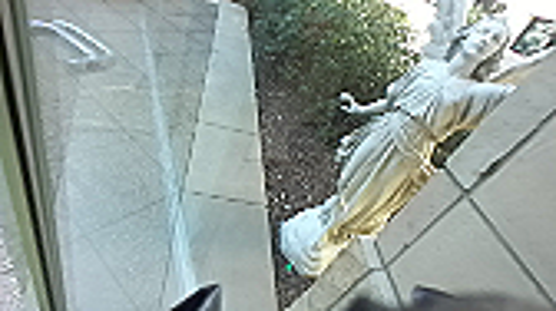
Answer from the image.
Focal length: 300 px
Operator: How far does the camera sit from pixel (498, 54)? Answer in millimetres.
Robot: Relative to the camera, pixel (498, 54) sits at a depth of 861 millimetres.
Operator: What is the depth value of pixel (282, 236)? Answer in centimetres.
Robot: Seen from the camera, pixel (282, 236) lies at a depth of 145.3 centimetres.
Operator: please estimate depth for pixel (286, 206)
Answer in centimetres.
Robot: The range from the camera to pixel (286, 206) is 164.2 centimetres.
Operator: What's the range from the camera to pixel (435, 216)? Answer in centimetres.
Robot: Relative to the camera, pixel (435, 216) sits at a depth of 59.9 centimetres.
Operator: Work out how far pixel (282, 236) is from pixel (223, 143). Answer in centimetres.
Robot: The estimated distance from pixel (223, 143) to pixel (282, 236) is 67.1 centimetres.
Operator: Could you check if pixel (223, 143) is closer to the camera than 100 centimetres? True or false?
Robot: false
